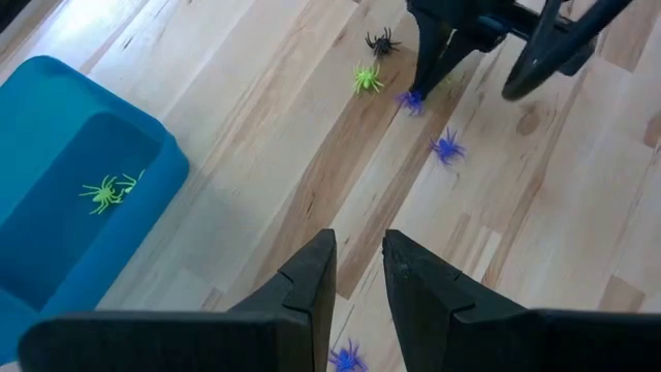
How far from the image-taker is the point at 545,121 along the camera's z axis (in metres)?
0.310

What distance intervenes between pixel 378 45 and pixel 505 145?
0.495 ft

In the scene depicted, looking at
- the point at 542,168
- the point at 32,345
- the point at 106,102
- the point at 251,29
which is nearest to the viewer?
the point at 32,345

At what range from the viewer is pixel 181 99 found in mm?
308

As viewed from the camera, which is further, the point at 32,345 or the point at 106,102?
the point at 106,102

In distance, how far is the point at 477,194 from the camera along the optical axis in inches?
11.59

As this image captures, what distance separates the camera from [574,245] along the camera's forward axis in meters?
0.287

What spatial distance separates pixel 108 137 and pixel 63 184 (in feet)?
0.179

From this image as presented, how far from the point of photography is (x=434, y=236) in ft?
0.940

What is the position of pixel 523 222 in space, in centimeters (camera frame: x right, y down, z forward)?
(16.6, 3.0, 29.0)

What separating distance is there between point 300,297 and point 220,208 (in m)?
0.242

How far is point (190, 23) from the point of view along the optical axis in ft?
1.062

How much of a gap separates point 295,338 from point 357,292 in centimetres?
24.7

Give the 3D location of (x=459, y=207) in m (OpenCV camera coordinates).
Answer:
(0.111, 0.016, 0.292)

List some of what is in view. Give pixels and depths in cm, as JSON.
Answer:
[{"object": "teal tray", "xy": [62, 114], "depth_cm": 27.6}]

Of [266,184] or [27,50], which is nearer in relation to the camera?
[266,184]

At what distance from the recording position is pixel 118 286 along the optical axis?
273mm

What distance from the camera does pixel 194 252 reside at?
28.0 cm
